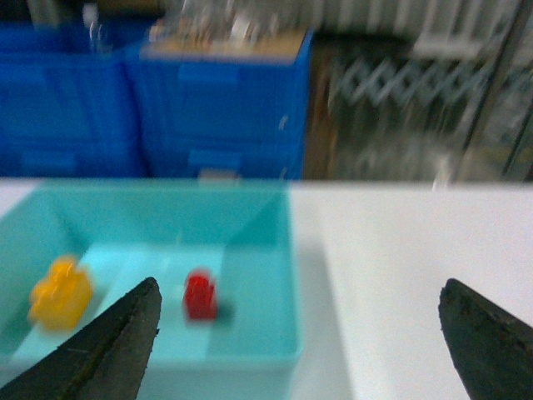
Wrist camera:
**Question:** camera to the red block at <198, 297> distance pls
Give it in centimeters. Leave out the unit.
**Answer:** 34.1

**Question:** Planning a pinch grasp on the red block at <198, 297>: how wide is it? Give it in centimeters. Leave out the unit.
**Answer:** 3.1

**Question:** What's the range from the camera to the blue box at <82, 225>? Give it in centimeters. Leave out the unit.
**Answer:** 44.6

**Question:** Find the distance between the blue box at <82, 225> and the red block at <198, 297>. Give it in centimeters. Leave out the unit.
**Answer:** 21.9

